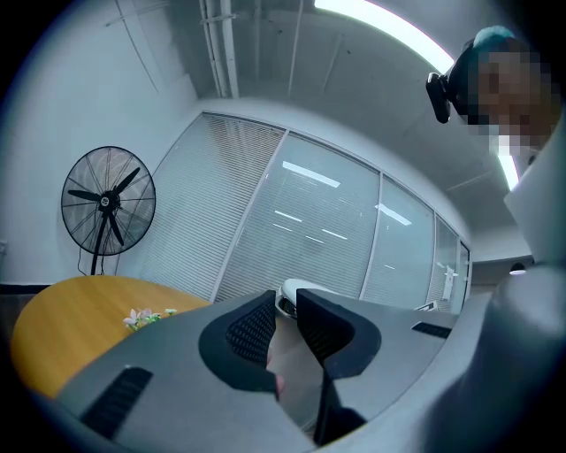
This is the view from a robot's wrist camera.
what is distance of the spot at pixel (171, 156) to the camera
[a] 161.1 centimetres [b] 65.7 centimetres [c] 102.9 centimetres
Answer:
[c]
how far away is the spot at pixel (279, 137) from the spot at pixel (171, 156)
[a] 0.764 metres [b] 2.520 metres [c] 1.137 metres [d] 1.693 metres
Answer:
[c]
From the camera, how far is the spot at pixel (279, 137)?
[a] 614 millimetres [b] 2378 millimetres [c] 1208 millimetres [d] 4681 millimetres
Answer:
[c]
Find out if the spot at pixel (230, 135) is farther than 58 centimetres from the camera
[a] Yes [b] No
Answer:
[a]
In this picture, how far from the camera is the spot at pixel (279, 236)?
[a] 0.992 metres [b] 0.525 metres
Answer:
[a]
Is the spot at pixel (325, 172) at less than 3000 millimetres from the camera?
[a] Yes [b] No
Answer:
[a]
